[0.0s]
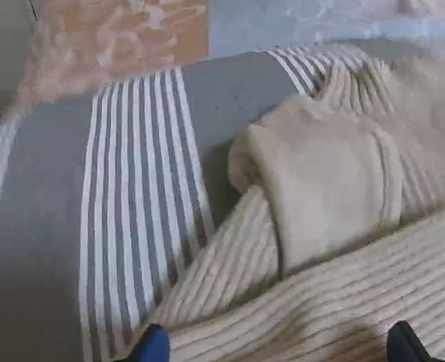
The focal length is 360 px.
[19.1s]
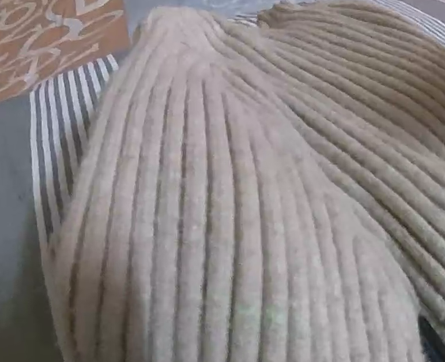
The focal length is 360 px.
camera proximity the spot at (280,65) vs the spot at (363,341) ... the spot at (363,341)
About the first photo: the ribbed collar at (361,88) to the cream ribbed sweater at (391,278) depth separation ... 11.6 cm
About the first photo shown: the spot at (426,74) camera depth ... 26.0 cm
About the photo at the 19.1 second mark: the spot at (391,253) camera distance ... 9.1 cm
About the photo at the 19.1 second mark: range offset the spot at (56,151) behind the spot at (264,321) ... 16.3 cm
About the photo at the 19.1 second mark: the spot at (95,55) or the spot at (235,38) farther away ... the spot at (95,55)
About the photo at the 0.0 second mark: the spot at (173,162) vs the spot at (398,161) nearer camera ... the spot at (398,161)
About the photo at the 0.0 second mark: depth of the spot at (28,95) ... 78.7 cm
